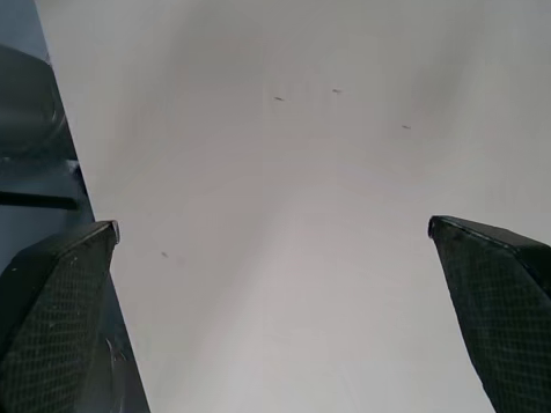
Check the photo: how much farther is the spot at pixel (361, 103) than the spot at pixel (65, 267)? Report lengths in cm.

14.4

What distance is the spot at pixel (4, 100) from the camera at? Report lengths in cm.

36.5

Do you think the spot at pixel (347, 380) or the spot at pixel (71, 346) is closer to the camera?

spot at pixel (71, 346)

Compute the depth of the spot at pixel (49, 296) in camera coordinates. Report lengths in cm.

6.9

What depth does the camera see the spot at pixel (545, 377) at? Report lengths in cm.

6.7

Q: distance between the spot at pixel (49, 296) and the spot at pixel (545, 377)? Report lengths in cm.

7.4

